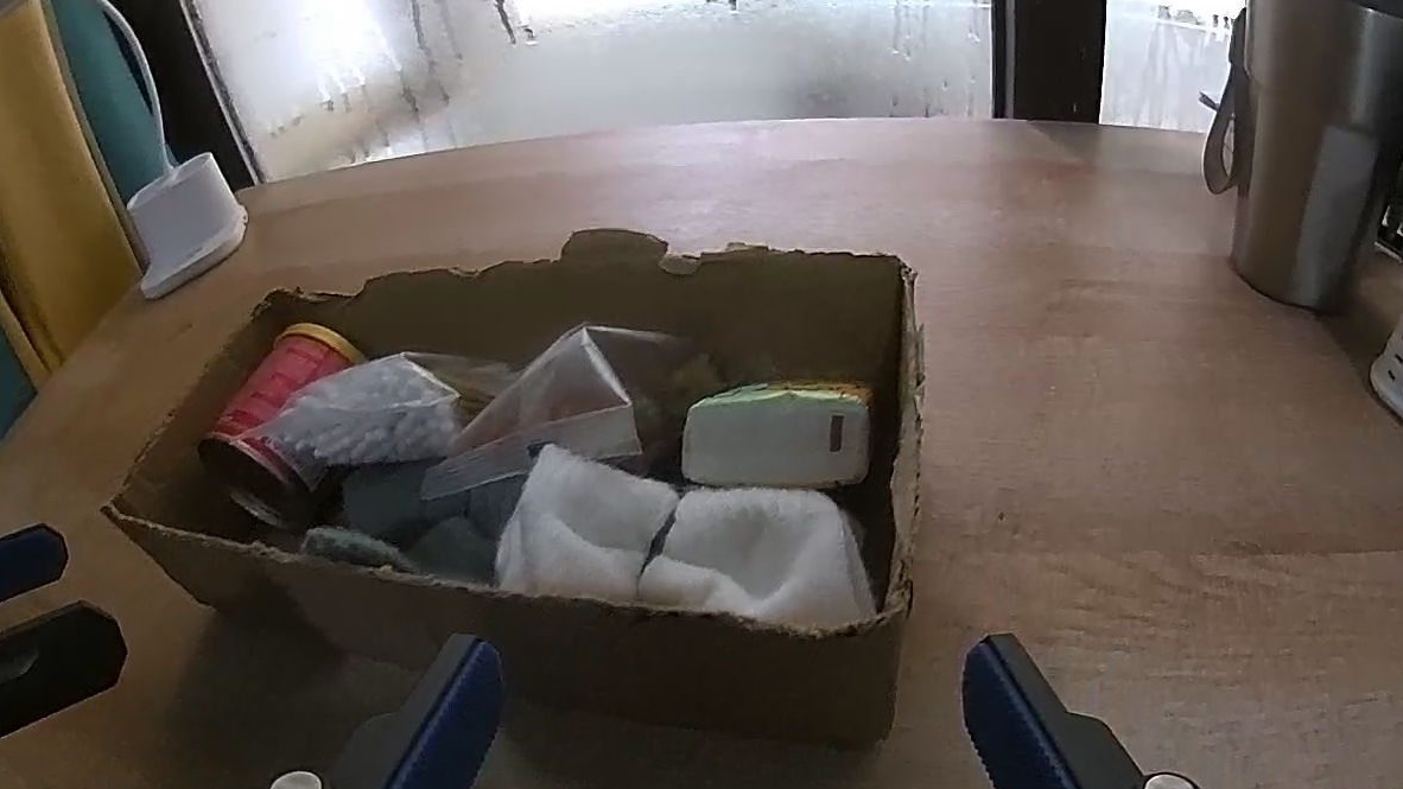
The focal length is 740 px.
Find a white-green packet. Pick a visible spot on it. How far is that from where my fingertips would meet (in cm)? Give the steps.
Where the fingertips would meet: pixel (740, 648), depth ≈ 12.9 cm
White-green packet: pixel (778, 433), depth ≈ 18.2 cm
Forward = object depth − fingertip depth = 18.2 − 12.9 = 5.3 cm
Right of the fingertips ≈ 1.0 cm
Down from the fingertips ≈ -3.9 cm
Total distance = √(forward² + right² + down²) = √(5.3² + 1.0² + (-3.9)²) = 6.7 cm
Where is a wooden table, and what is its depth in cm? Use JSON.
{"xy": [1159, 500], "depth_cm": 21.6}
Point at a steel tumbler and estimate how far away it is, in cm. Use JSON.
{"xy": [1312, 132], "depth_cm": 21.3}
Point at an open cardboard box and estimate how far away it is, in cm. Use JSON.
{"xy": [742, 665], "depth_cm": 14.6}
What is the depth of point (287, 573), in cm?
16.1
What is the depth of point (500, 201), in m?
0.442
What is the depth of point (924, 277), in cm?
31.8
